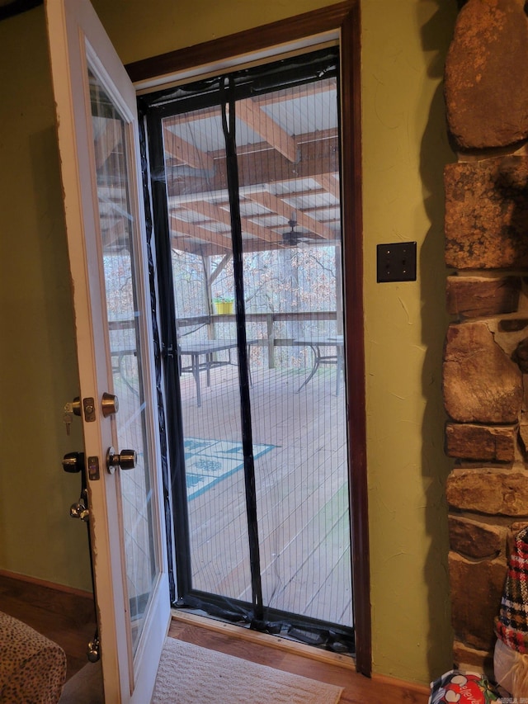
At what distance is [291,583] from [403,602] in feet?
1.39

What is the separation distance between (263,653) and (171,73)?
2.00 m

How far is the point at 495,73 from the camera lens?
1.02 meters

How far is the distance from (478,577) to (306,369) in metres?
0.76

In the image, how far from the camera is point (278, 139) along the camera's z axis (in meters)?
1.51

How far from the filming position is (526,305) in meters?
1.09

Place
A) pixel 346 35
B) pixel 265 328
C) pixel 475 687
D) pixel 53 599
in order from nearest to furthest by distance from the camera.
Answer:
pixel 475 687, pixel 346 35, pixel 265 328, pixel 53 599

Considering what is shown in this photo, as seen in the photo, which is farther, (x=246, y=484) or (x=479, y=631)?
(x=246, y=484)

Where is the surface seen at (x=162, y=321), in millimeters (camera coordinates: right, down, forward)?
(-384, -115, 1734)

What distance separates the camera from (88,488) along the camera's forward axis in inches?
41.5

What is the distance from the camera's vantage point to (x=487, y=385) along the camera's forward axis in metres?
1.09

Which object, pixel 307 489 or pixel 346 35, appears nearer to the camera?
pixel 346 35

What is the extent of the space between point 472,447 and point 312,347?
60 centimetres

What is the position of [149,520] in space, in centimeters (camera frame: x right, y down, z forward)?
(-40, 58, 160)

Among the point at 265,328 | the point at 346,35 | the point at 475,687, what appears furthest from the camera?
the point at 265,328

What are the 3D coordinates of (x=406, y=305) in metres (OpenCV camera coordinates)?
(0.40, -0.13, 1.31)

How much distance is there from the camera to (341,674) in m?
1.50

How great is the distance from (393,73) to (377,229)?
0.41 m

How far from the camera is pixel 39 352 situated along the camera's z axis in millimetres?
1860

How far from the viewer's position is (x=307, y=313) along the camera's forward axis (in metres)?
1.53

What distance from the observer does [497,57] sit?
1.01m

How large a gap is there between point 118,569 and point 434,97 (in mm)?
1460
